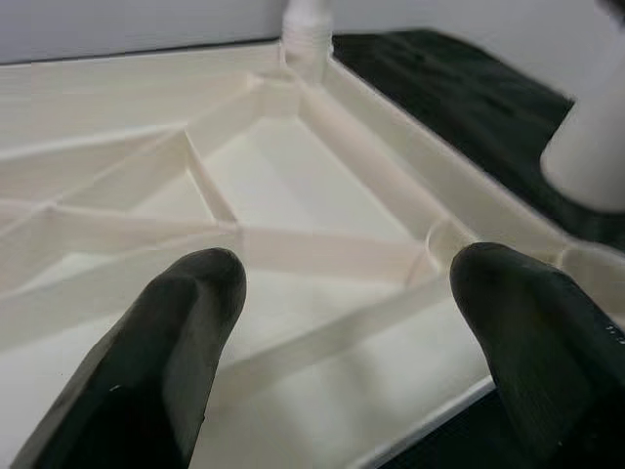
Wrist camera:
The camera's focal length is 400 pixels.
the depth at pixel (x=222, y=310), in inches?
~3.3in
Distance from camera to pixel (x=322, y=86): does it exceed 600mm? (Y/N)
N
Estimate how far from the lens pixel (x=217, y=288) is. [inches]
~3.2in
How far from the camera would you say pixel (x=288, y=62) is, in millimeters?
~312mm
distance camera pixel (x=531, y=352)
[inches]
~2.8in
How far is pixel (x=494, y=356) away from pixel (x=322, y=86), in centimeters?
~27.6cm
